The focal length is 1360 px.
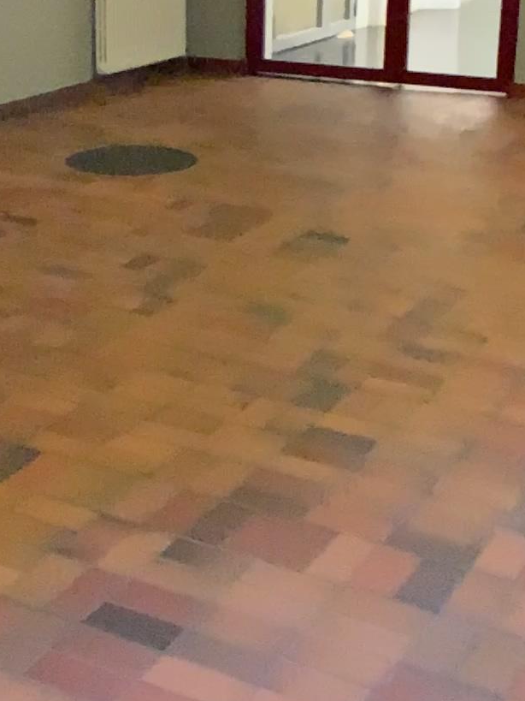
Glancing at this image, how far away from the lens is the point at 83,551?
305cm

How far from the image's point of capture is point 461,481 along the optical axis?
3454 mm

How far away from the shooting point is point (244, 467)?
11.4 feet

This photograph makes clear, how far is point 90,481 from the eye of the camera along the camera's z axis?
338cm

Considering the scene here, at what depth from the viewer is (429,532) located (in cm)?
320

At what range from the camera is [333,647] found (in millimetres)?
2747
